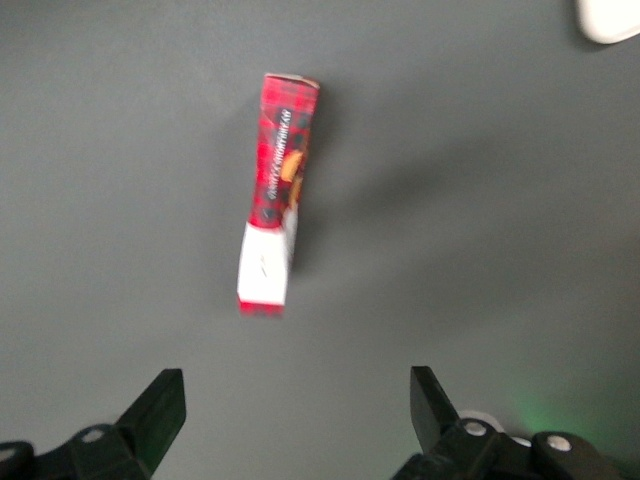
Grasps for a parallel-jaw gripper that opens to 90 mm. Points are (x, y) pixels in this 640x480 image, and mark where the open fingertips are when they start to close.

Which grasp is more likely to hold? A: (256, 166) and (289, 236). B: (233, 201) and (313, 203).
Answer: B

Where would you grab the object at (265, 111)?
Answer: [[242, 195], [304, 205]]

